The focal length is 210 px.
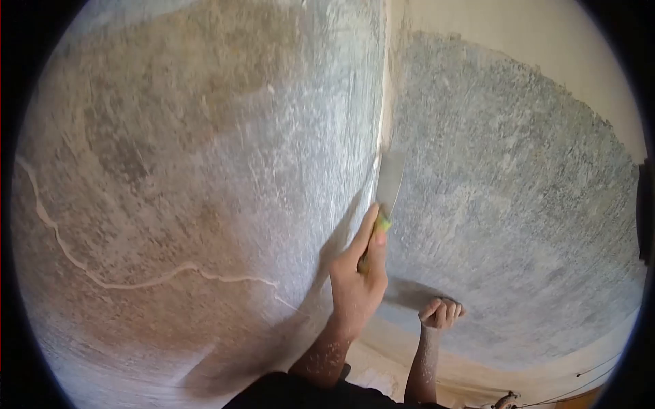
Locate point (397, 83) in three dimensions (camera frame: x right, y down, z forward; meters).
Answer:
(0.070, -0.138, 0.187)

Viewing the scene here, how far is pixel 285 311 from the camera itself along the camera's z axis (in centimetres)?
26.6

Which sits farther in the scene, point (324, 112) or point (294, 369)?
point (294, 369)

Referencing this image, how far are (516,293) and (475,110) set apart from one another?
31.1 centimetres

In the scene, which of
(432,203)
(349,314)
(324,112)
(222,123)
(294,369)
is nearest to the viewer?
(222,123)

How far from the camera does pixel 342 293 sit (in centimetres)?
23.6

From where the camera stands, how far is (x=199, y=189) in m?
0.096

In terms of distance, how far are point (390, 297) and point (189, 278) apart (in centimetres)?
50.2

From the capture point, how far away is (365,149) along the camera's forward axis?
0.768 feet

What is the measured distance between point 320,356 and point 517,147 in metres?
0.383

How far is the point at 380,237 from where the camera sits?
242 mm

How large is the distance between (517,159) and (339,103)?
19.2 cm

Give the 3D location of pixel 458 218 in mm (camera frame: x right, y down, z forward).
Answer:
(170, 9, 248)

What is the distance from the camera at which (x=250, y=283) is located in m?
0.169

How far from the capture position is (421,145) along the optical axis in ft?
0.721

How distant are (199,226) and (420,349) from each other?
0.518 m

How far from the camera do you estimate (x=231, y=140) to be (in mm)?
100

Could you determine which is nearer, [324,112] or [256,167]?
[256,167]

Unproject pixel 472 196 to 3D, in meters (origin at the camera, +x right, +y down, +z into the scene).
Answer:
(0.171, -0.020, 0.215)

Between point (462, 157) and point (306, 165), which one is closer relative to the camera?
point (306, 165)

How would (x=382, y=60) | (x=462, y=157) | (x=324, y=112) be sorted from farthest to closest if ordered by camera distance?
(x=462, y=157) → (x=382, y=60) → (x=324, y=112)

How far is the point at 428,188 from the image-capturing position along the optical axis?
9.86 inches

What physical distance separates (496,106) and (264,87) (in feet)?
0.663
